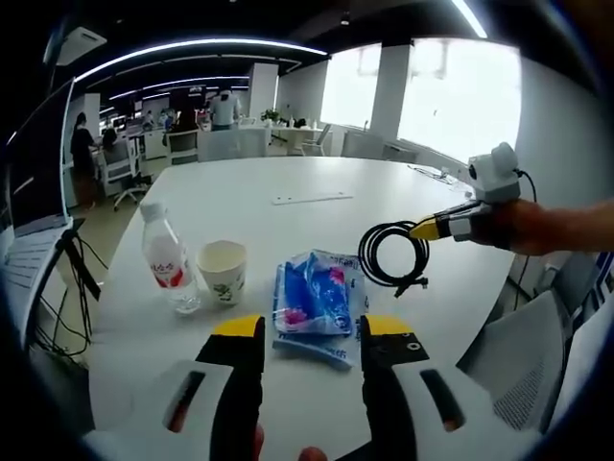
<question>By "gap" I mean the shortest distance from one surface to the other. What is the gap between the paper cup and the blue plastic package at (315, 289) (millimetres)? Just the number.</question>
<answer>51</answer>
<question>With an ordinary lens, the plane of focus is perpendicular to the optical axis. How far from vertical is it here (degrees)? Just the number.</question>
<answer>32</answer>
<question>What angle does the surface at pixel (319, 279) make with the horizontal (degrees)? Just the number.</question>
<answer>23</answer>
